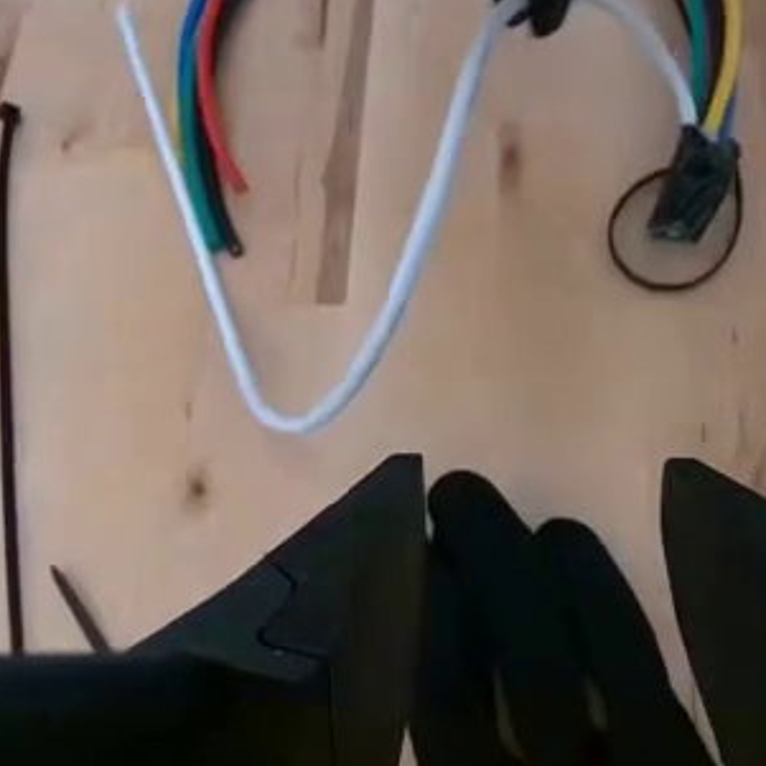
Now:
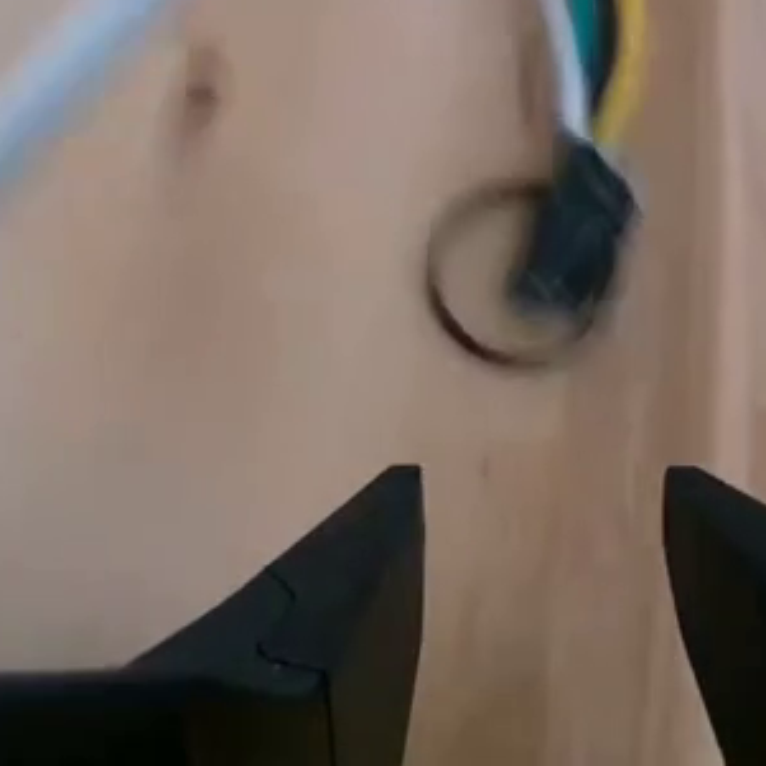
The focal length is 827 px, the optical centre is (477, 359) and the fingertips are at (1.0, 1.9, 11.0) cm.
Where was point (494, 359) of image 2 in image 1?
[668, 290]
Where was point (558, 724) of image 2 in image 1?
out of view
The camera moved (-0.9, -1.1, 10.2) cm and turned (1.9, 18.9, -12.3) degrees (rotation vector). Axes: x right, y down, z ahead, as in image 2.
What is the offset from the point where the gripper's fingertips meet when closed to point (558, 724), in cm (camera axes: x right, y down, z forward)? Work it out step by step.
Same point in image 1: out of view, so can't triangulate
Depth: about 14.3 cm
Right of the camera = (x - centre x) * depth / focal length = (558 - 477) * 14.3 / 827 = 1.4 cm
Down from the camera = (y - centre y) * depth / focal length = (724 - 359) * 14.3 / 827 = 6.3 cm
Offset = (right, down, depth) - fingertips = (1.4, 6.3, 14.3) - (1.0, 1.9, 11.0) = (0.4, 4.4, 3.3) cm
Between the fingers? no
